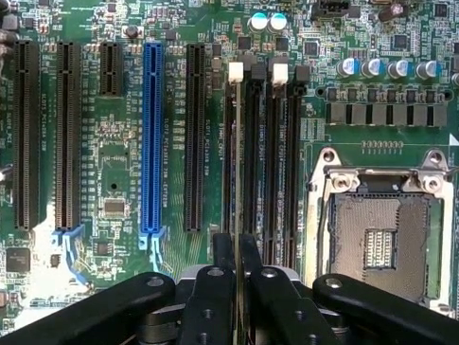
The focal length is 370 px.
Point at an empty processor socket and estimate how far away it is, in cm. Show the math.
Position in the image: (381, 231)
Edge pixels: (331, 237), (426, 249)
Size in the image = sqrt((426 - 331)^2 + (249 - 237)^2) = 96 px
Actual size: about 5.0 cm
Distance = focal length * actual size / size in the image = 370 * 5.0 / 96 = 19.3 cm
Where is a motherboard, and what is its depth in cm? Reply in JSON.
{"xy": [122, 174], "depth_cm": 18.5}
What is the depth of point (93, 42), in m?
0.184
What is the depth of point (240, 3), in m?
0.185
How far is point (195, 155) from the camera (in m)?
0.183
